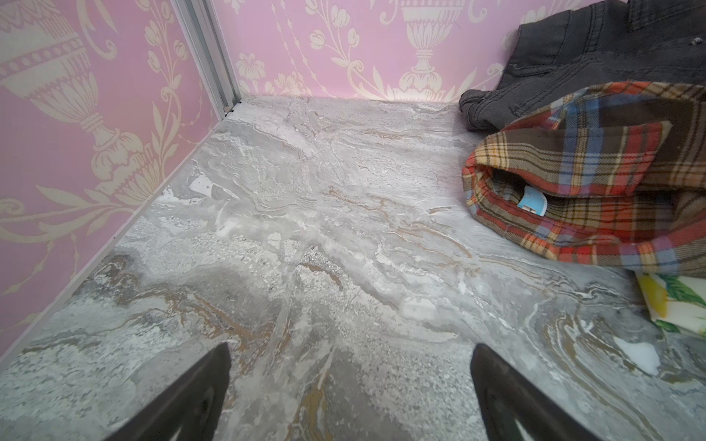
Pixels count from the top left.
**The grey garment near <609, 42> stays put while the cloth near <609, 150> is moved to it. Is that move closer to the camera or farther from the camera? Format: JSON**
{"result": "farther"}

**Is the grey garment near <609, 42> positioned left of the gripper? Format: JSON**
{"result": false}

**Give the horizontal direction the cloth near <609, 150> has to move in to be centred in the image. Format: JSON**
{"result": "left"}

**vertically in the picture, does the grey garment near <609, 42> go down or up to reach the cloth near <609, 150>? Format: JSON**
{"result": "down"}

